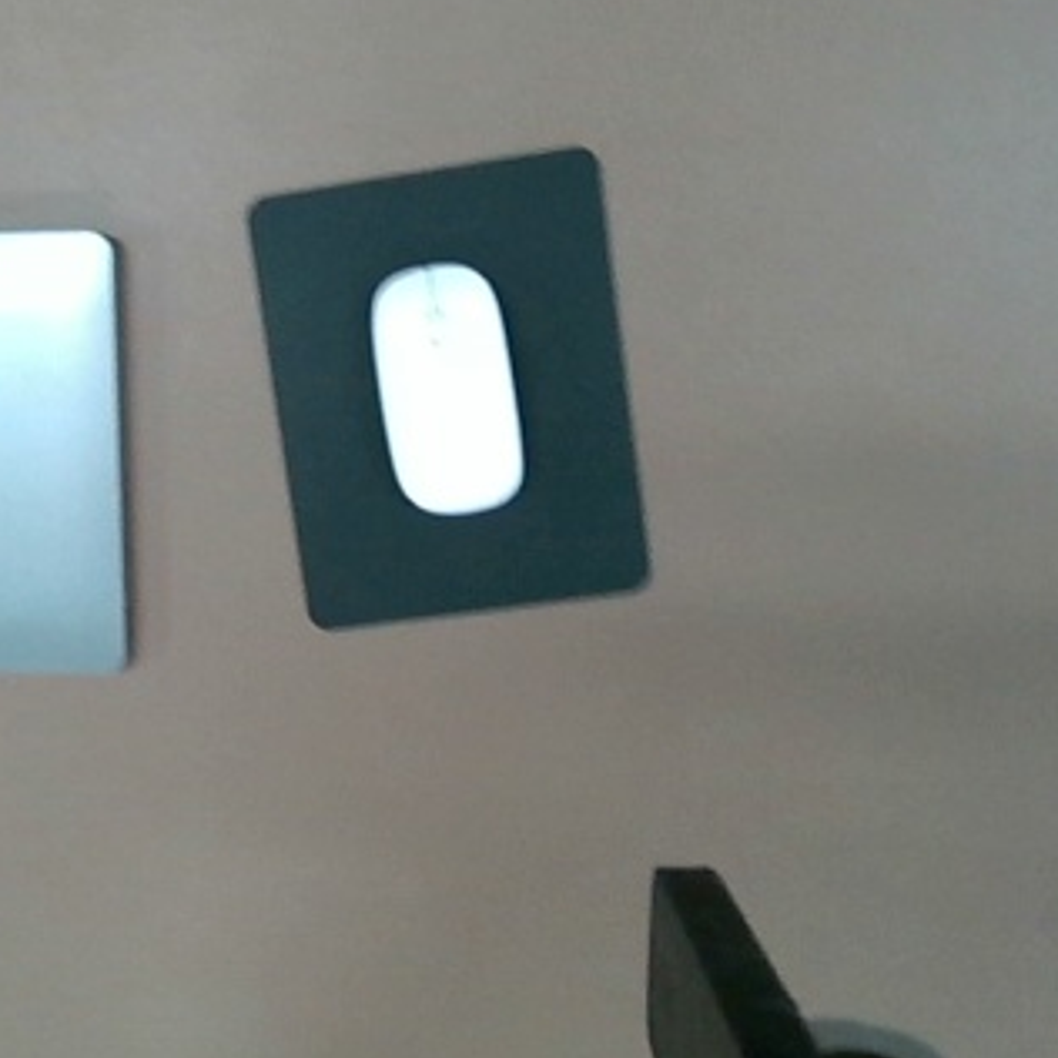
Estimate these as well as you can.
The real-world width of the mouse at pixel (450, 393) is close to 6 cm.
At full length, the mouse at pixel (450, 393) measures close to 11 cm.
